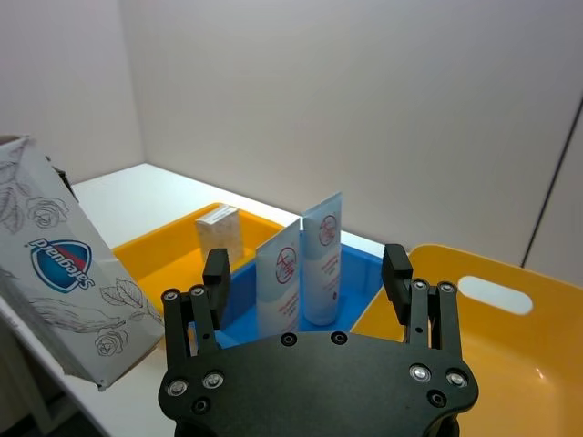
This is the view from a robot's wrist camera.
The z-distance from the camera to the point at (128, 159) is 1035 millimeters.
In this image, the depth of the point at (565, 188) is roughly 487 millimeters.
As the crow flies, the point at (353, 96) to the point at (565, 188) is 340 millimeters.
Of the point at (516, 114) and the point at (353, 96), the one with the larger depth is the point at (353, 96).
